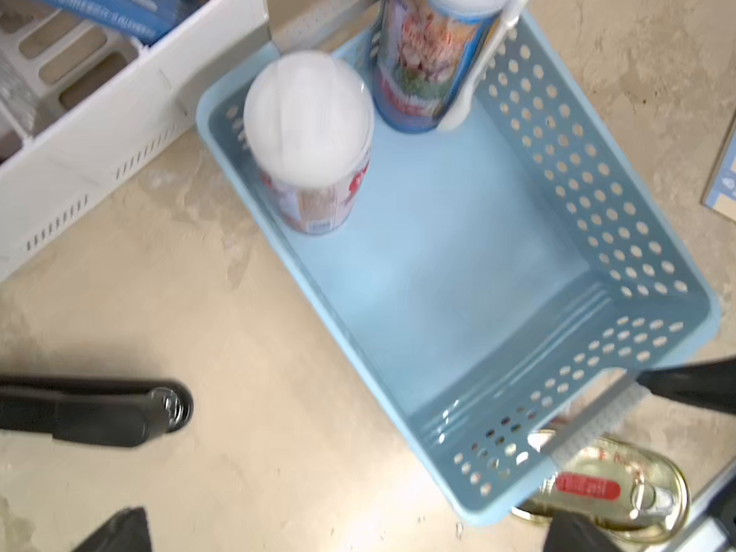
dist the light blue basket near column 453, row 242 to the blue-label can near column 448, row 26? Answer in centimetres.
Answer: about 16 centimetres
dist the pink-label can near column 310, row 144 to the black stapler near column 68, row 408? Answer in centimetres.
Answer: about 22 centimetres
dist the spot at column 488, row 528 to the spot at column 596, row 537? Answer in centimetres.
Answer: about 29 centimetres
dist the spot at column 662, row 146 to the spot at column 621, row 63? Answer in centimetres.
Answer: about 7 centimetres
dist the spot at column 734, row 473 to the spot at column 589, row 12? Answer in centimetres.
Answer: about 38 centimetres
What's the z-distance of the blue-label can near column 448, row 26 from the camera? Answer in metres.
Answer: about 0.22 metres
